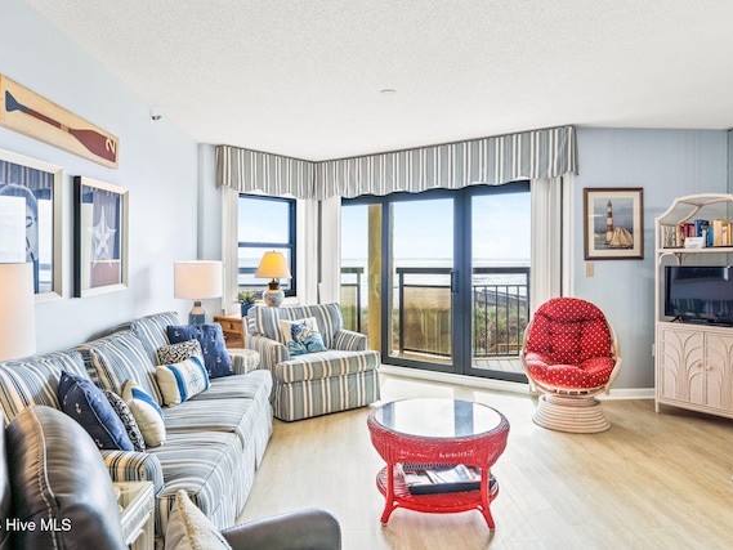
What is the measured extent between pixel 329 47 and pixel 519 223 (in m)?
2.90

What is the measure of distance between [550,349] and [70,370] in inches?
140

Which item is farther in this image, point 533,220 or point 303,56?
point 533,220

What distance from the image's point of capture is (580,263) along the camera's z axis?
15.1ft

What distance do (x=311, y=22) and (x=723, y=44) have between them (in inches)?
90.6

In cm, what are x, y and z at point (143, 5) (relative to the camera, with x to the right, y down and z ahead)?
(-106, -128, 236)

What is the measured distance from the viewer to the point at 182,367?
118 inches

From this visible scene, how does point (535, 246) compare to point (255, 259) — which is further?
point (255, 259)

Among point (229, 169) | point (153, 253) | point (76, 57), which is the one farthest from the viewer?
point (229, 169)

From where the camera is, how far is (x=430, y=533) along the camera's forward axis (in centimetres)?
235

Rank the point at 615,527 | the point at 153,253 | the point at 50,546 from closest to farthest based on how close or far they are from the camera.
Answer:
the point at 50,546 < the point at 615,527 < the point at 153,253

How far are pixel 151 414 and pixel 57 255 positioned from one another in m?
1.02

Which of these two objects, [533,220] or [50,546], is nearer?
[50,546]

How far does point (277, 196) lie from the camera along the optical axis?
5780 mm

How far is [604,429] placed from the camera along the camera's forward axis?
12.3 feet

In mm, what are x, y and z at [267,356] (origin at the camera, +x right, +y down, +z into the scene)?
(-811, 663, 4057)

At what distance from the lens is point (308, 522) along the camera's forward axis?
4.39 ft

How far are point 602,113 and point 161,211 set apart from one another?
3754 mm

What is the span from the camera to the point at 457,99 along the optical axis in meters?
3.72

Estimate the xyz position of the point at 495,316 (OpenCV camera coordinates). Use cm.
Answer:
(135, 43, 522)

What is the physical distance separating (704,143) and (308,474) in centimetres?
450

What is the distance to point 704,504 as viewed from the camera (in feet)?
8.50

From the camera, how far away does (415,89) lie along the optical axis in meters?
3.48
